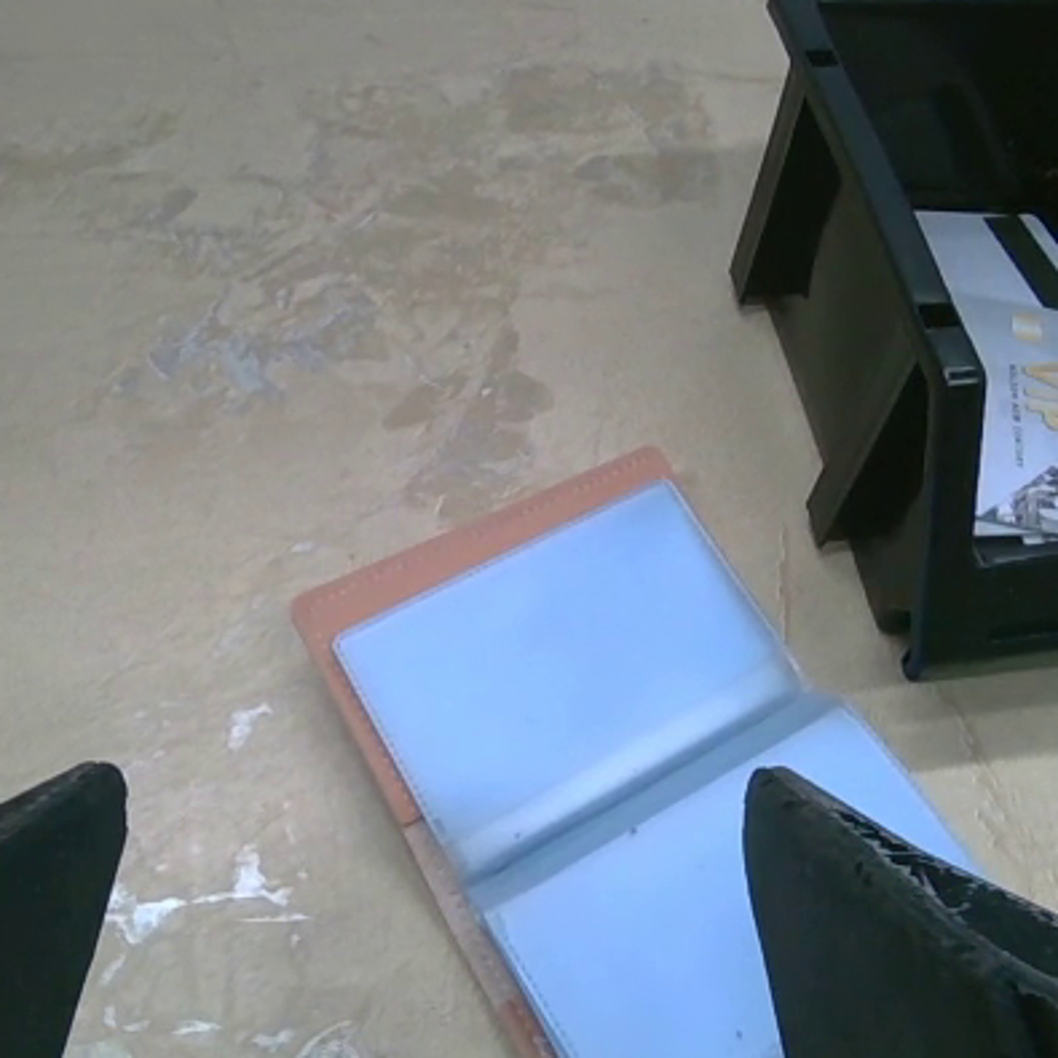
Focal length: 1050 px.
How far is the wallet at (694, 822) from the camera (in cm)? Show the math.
Actual size ≈ 10.2 cm
Opposite edges: (461, 950), (868, 728)
Apparent size = √((868 − 461)² + (950 − 728)²) = 464 px
Depth = focal length × actual size ÷ apparent size = 1050 × 10.2 ÷ 464 = 23.1 cm
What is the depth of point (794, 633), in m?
0.26
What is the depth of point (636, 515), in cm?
25.6
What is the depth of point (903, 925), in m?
0.09
